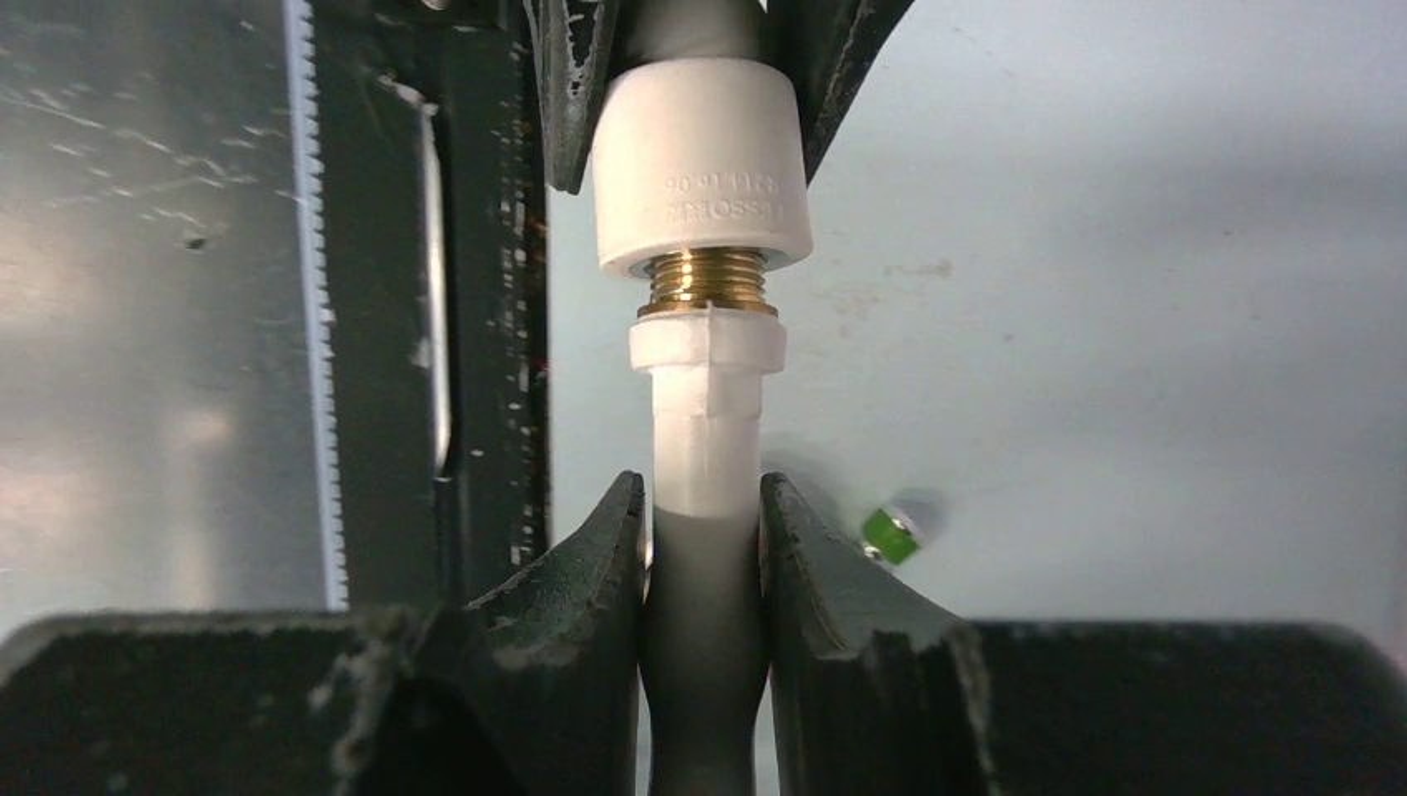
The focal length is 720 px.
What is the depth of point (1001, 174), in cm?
49.1
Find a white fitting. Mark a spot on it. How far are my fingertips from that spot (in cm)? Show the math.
Where the fingertips would meet: at (705, 485), depth ≈ 14.9 cm
White fitting: at (696, 150), depth ≈ 11.2 cm
Forward = object depth − fingertip depth = 11.2 − 14.9 = -3.7 cm
Right of the fingertips ≈ -0.1 cm
Down from the fingertips ≈ -5.7 cm
Total distance = √(forward² + right² + down²) = √((-3.7)² + (-0.1)² + (-5.7)²) = 6.8 cm
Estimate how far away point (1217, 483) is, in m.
0.560
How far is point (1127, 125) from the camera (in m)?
0.500
